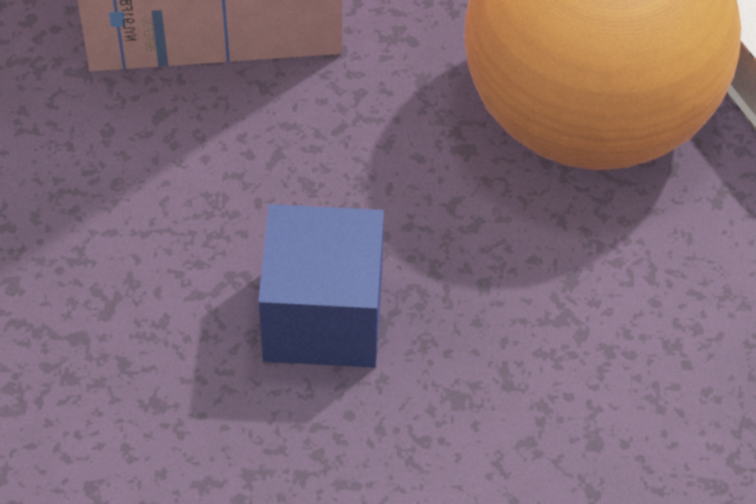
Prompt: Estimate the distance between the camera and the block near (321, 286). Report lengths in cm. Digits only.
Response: 44.9

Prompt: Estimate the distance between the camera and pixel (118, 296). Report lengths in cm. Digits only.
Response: 47.7

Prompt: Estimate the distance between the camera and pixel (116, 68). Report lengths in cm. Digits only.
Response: 51.2

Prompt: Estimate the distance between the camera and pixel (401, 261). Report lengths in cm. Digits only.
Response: 48.3

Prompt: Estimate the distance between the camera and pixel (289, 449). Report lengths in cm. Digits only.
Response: 45.6

